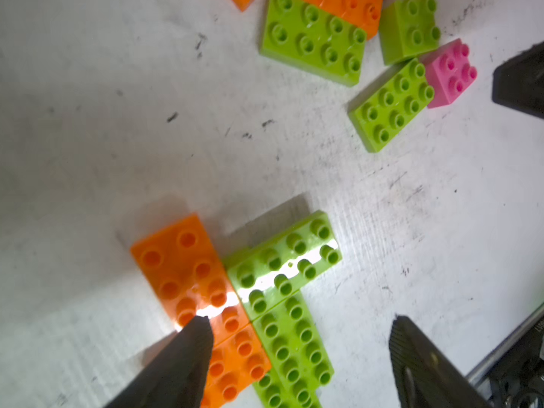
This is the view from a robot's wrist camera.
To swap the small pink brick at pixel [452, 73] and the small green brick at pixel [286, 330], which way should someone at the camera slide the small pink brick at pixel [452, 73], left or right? left
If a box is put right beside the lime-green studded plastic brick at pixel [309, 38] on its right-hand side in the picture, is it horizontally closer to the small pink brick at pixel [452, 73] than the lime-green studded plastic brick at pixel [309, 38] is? yes
